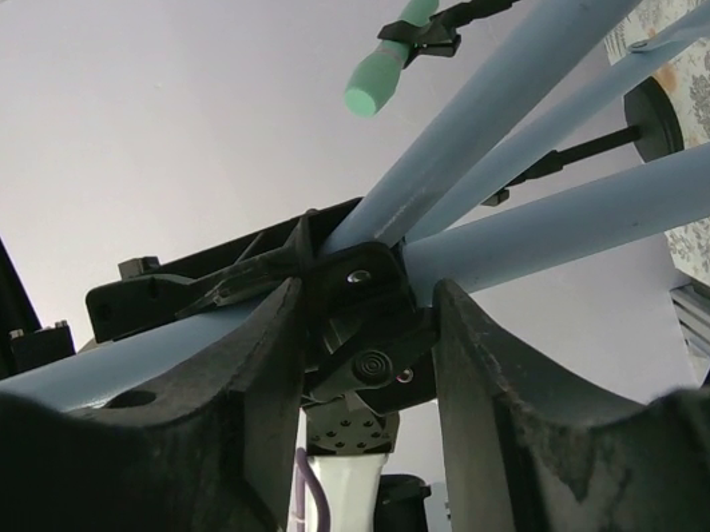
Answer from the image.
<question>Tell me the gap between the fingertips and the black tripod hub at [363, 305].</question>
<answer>Distance is 0.007 m.</answer>
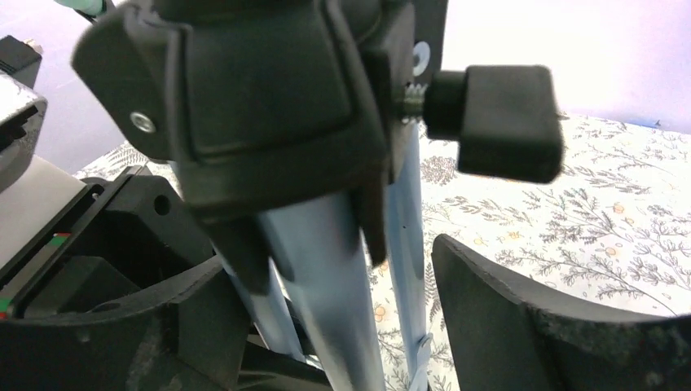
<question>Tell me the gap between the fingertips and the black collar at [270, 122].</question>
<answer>Distance is 0.108 m.</answer>
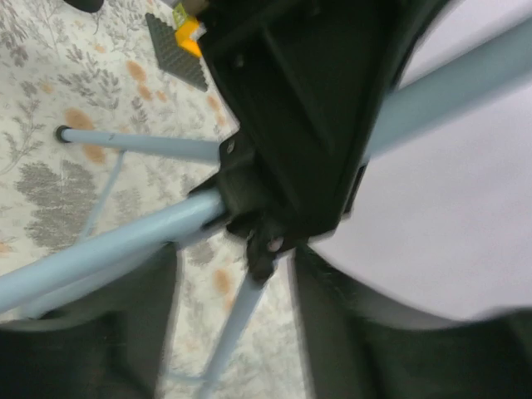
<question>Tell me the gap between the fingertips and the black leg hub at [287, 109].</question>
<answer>Distance is 0.059 m.</answer>
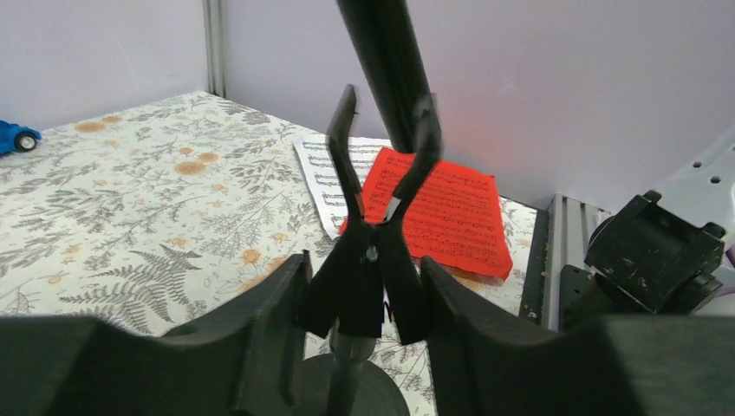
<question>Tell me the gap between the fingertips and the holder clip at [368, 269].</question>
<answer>Distance is 0.029 m.</answer>
